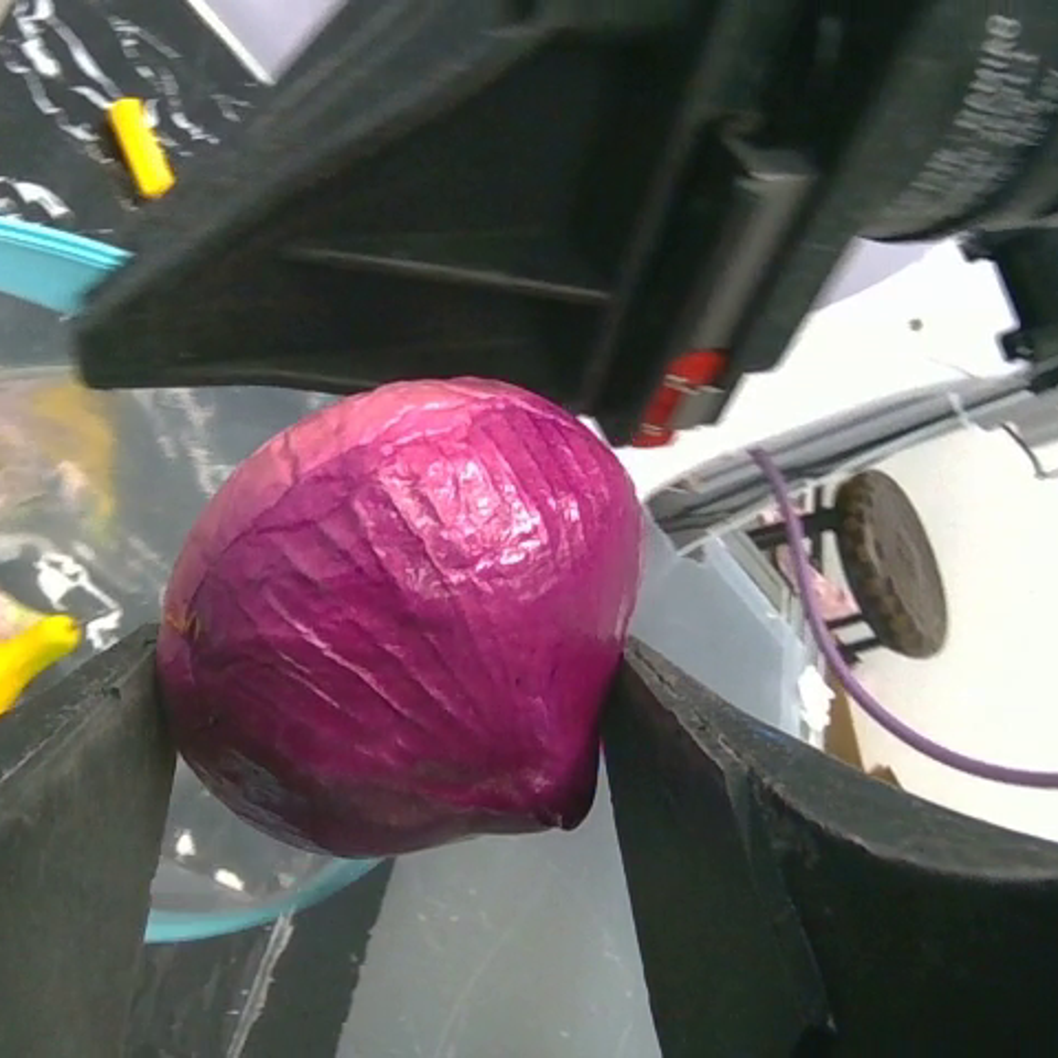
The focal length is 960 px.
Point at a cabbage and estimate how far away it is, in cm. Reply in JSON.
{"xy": [397, 605], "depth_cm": 11.0}
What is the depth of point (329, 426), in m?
0.12
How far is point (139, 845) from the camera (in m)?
0.12
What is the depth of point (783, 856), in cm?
7.6
